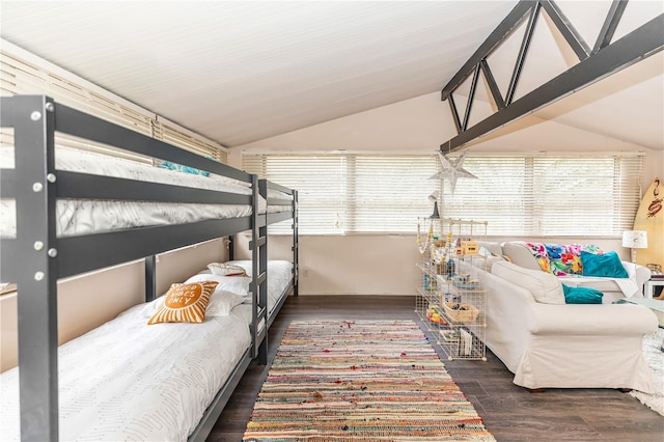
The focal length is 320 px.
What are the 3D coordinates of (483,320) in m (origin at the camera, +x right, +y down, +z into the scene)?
(1.40, 0.91, 2.96)

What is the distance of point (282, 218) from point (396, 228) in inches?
80.4

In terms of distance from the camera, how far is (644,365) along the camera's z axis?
2.30m

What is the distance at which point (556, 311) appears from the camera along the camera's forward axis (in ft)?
7.41

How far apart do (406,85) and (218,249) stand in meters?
3.31

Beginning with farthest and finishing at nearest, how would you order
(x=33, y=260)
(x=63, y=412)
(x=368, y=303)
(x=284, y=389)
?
(x=368, y=303), (x=284, y=389), (x=63, y=412), (x=33, y=260)

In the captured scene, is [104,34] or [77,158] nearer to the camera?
[77,158]

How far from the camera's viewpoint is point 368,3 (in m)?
2.01

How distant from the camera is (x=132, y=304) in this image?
2.75 meters

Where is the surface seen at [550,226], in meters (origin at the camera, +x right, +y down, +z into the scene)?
(3.25, 0.09, 4.78)

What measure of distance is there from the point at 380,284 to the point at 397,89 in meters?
2.75

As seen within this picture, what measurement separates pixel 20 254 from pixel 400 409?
214 centimetres

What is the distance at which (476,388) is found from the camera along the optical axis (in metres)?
2.38

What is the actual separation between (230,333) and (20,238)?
1.43 metres

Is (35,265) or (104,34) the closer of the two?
(35,265)

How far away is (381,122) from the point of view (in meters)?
4.80

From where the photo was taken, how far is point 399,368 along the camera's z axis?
104 inches

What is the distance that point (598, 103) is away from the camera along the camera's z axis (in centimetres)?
372

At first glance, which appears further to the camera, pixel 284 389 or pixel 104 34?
pixel 284 389

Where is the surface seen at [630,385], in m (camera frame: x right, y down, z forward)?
(2.16, 1.19, 2.33)

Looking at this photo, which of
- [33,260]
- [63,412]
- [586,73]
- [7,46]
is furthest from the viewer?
[586,73]

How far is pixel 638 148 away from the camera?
4.69 metres

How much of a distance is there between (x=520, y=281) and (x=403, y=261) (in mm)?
2336
